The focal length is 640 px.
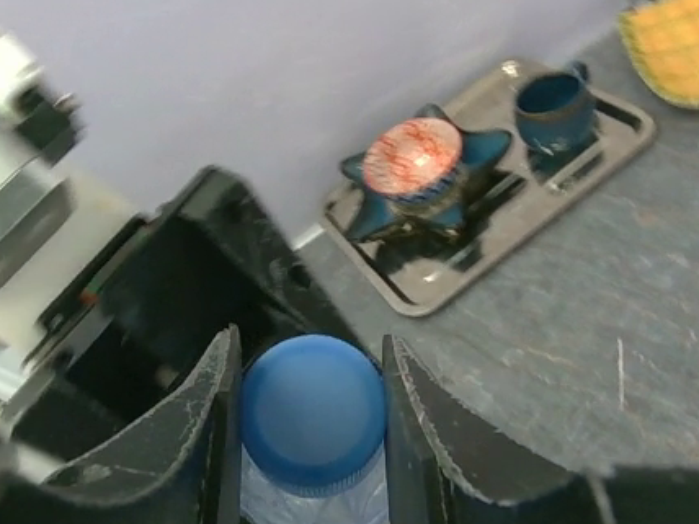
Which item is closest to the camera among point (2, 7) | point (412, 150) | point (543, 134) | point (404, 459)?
point (404, 459)

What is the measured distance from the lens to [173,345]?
0.219 meters

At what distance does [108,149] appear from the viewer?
2.341ft

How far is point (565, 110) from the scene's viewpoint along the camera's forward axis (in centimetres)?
67.6

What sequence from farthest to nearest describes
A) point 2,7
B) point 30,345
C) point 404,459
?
point 2,7 → point 30,345 → point 404,459

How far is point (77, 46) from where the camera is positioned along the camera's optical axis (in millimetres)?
637

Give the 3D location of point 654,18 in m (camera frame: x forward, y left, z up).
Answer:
(0.760, -0.360, 0.287)

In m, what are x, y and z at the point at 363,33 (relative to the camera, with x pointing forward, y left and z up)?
(0.758, -0.016, 0.272)

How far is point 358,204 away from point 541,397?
13.56 inches

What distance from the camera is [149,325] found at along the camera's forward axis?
0.690 ft

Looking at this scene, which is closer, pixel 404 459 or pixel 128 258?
pixel 404 459

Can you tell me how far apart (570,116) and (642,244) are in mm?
159

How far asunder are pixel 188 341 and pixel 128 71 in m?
0.536

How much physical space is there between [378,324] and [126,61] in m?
0.387

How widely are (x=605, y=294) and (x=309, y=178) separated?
0.407 m

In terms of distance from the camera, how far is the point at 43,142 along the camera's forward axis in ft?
0.546

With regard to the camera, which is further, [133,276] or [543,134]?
[543,134]

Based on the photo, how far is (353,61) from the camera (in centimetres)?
77.5

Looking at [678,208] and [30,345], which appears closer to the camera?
[30,345]

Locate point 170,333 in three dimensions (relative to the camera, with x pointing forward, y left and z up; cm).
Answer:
(21.7, 6.1, -2.5)

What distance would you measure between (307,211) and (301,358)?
0.758m

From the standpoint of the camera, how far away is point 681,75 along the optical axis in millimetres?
704

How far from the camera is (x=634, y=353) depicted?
0.554m
